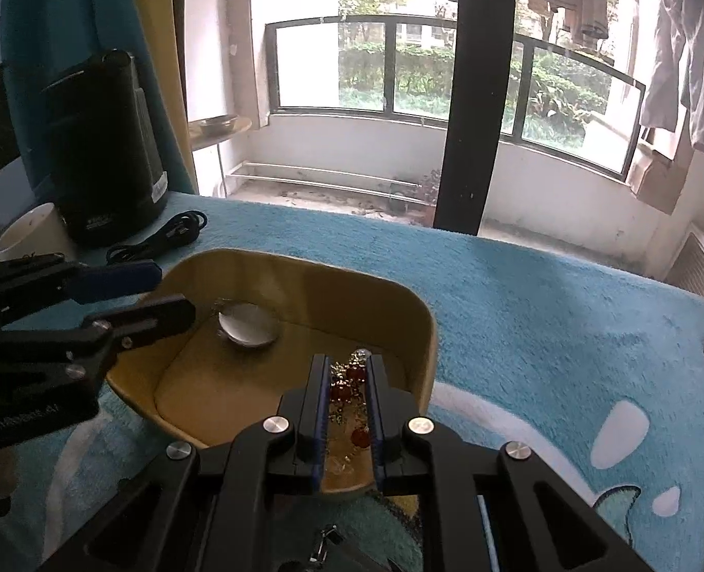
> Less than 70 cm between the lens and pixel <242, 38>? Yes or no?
No.
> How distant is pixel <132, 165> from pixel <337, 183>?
About 167.2 cm.
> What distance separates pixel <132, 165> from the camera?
About 22.4 cm.
